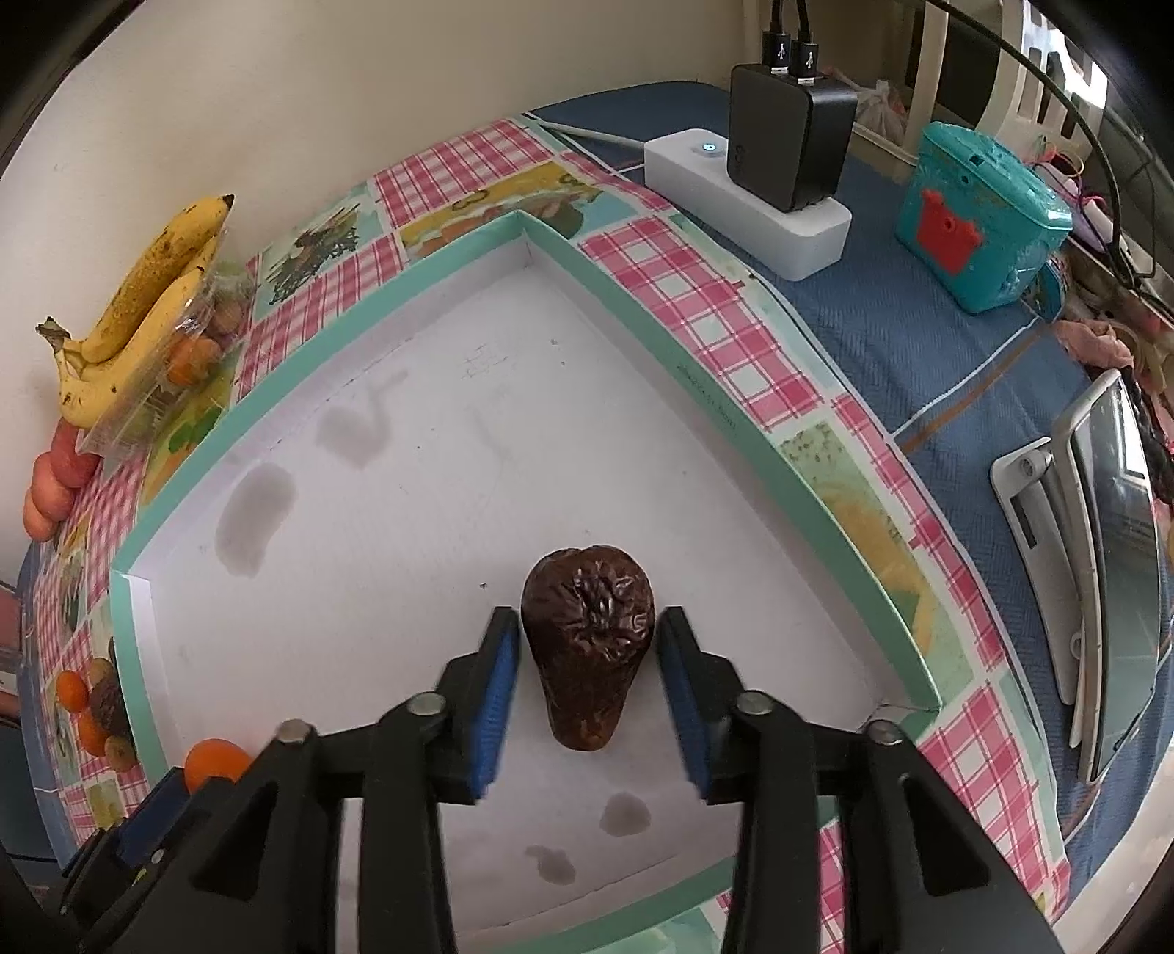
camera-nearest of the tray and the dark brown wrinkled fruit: the dark brown wrinkled fruit
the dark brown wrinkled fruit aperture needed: 31 mm
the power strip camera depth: 159 mm
